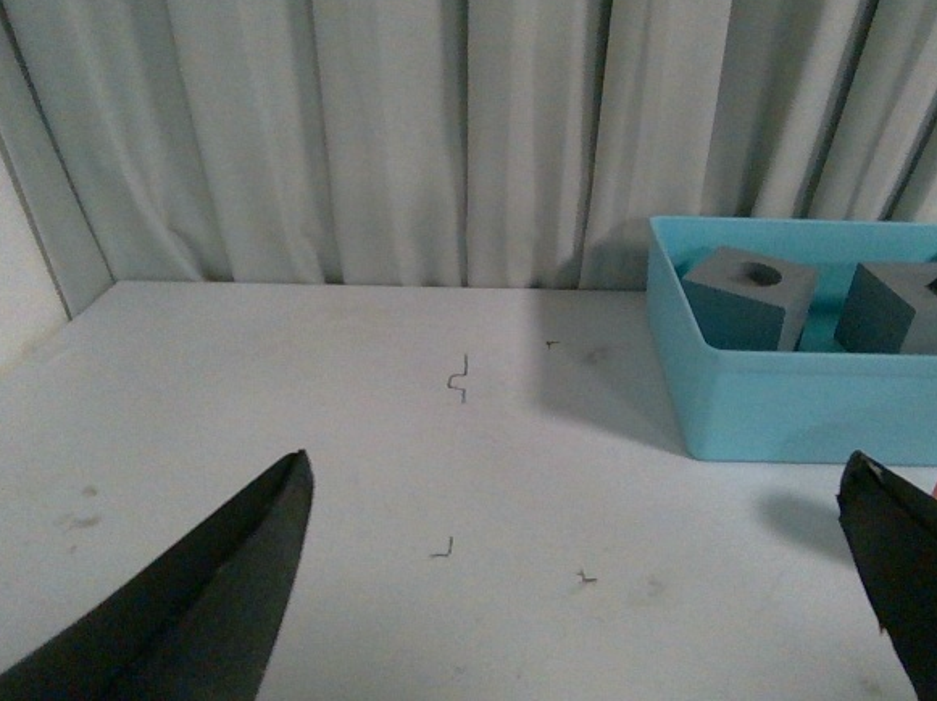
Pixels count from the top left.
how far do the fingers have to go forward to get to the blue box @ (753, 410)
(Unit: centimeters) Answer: Roughly 27.5 cm ahead of the tips.
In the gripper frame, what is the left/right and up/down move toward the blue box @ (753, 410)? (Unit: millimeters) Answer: It's 163 mm to the right and 202 mm down.
